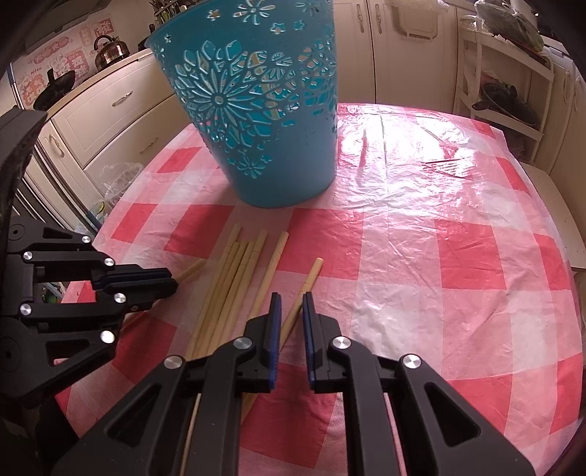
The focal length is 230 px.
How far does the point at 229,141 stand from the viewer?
5.11 inches

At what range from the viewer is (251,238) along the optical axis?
6.64 inches

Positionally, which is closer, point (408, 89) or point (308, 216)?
point (308, 216)

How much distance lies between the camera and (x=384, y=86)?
74.4 centimetres

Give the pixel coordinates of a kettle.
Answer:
(110,50)

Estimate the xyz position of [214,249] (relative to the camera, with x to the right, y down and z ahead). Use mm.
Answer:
(-62, 3, 169)

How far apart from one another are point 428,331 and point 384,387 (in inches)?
2.31

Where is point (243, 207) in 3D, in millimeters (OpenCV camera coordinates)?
(-43, -33, 190)

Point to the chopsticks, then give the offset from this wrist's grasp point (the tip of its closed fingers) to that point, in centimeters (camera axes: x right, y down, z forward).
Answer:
(233, 277), offset (-4.2, -1.4, 2.1)

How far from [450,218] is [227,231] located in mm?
178

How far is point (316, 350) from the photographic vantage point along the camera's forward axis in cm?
7.5

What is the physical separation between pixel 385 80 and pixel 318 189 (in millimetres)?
941

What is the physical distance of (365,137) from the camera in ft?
0.724

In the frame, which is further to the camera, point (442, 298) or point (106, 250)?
point (106, 250)

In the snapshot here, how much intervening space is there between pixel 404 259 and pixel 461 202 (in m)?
0.083

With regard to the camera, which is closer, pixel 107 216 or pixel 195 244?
pixel 195 244

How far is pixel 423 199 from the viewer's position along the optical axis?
158mm

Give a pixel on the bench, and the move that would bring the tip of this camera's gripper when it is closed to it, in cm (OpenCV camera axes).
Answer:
[457, 257], offset (11.0, -2.9, -0.6)

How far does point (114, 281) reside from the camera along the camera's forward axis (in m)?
0.105

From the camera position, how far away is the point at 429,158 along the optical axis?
0.604ft

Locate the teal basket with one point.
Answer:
(263, 120)
